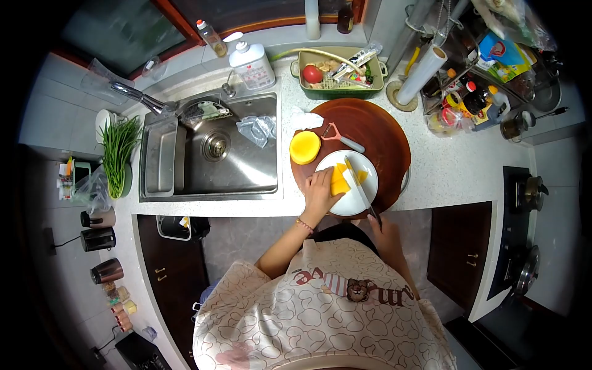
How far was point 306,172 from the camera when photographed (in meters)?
0.590

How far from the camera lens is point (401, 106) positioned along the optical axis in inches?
23.82

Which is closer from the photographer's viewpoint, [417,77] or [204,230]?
[417,77]

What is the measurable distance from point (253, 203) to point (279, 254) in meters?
0.259

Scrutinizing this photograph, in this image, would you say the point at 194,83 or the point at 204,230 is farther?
the point at 204,230

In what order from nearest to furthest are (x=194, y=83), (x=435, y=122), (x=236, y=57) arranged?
(x=236, y=57), (x=435, y=122), (x=194, y=83)

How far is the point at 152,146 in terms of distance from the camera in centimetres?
71.6

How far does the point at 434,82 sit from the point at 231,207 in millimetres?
882

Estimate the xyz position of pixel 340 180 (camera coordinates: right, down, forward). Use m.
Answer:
(0.107, -0.031, 0.576)

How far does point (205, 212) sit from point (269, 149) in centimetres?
39.9

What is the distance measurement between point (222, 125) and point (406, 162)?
838 mm

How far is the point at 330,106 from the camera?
22.99 inches

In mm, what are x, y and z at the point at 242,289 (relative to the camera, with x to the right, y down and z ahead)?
(-120, 189, 314)

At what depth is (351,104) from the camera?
0.575 meters

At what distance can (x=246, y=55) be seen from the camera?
440mm

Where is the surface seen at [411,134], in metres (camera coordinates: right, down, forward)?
(0.398, -0.210, 0.607)

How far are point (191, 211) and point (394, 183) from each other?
75.5 centimetres

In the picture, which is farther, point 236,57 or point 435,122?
point 435,122

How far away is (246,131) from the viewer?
2.704ft

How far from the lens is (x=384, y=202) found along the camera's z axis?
56.4cm

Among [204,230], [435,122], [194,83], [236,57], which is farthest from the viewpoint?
[204,230]

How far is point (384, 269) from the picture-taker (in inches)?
11.67

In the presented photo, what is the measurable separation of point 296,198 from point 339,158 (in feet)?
0.641
